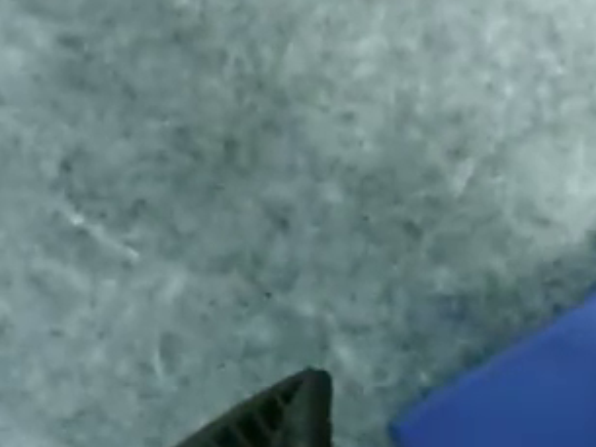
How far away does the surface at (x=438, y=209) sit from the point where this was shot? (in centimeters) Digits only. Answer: 12.4
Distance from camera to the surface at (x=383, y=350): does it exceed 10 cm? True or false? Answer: true
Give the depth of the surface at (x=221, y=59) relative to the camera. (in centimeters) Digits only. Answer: 13.2
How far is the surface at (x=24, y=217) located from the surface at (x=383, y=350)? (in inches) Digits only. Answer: 2.3
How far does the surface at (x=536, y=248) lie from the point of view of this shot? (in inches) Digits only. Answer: 4.8
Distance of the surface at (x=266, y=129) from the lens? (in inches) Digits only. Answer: 5.1
